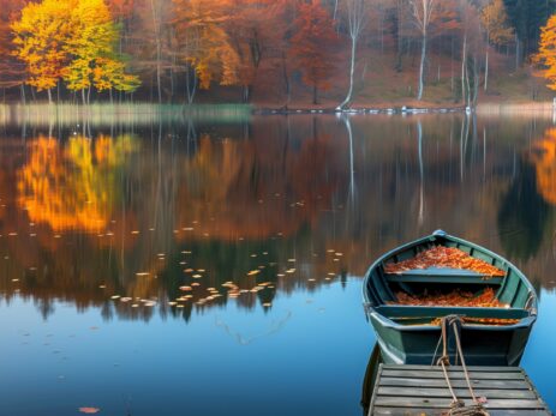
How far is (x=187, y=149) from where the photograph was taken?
1430 inches

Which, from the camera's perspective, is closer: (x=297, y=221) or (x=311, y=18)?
(x=297, y=221)

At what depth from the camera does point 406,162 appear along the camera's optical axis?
31.0 metres

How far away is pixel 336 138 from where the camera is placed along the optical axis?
140 feet

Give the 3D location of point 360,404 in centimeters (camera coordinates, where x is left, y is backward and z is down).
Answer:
(-77, -841, 184)

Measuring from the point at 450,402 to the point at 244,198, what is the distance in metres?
15.4

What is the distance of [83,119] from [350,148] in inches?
1273

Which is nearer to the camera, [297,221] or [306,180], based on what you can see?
[297,221]

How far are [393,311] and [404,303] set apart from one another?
4.57 ft

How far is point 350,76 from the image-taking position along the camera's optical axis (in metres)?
78.1

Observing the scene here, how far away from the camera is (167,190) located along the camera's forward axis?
2365 cm

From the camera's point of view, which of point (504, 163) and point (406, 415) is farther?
point (504, 163)

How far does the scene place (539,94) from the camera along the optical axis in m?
77.5

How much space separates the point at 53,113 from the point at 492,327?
62.4 m

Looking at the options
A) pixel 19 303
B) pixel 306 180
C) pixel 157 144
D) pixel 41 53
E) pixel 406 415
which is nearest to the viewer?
pixel 406 415

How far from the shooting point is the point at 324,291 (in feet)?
40.6

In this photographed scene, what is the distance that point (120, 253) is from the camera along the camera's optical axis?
14.8 meters

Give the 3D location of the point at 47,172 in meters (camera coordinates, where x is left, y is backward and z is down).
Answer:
(7.18, -28.01, -1.12)

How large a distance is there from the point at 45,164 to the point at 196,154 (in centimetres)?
607

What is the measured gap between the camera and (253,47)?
7512 cm

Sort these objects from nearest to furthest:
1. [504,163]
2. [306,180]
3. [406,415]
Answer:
1. [406,415]
2. [306,180]
3. [504,163]

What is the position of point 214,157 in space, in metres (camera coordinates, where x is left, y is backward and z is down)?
(2.28, -32.27, -1.81)

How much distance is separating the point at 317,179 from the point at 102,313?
15631mm
